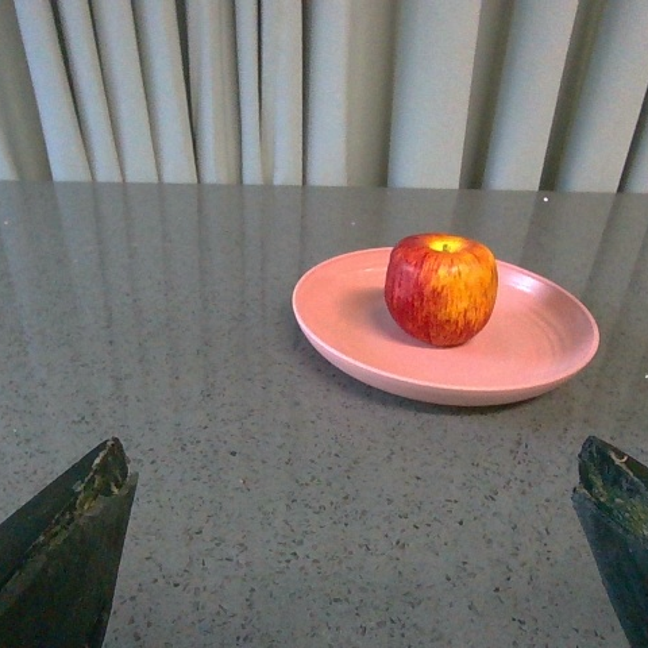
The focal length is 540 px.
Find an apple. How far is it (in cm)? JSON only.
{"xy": [440, 276], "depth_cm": 31.7}
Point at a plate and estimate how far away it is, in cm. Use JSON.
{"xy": [540, 336], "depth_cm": 35.8}
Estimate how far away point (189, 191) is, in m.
0.683
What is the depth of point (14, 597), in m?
0.065
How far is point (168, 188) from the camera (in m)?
0.693
